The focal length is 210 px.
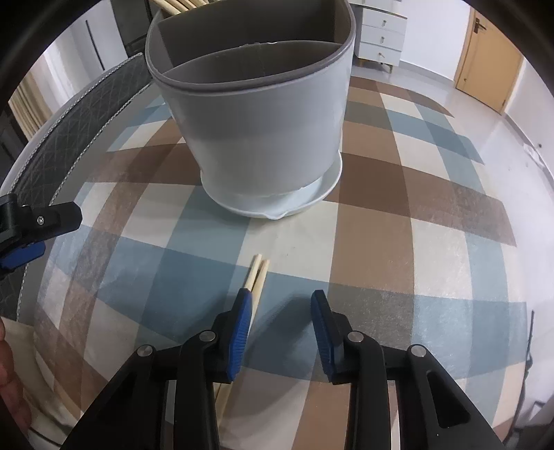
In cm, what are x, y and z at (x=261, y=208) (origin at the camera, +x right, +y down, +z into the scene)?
(-1.4, -2.2, 14.3)

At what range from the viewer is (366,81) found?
28.1cm

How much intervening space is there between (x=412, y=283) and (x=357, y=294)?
43mm

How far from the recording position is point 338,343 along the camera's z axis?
0.243 feet

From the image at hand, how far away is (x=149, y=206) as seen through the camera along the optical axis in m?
0.17

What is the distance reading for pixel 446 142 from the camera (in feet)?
0.66

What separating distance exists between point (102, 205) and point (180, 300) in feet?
0.56

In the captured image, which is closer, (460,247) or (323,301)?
(323,301)

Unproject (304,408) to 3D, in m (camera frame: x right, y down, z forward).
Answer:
(0.013, 0.100, 0.097)

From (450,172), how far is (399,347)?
195 millimetres

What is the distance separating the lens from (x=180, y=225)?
0.16m

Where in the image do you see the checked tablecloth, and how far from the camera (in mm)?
[398, 242], 143 mm

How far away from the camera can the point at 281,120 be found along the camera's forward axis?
0.08 metres

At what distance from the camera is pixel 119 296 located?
5.23 inches

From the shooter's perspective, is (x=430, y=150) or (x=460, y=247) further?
(x=430, y=150)

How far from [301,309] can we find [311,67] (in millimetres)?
127

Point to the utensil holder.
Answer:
(256,138)

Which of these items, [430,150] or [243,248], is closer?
[243,248]

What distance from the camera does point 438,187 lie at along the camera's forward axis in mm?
166
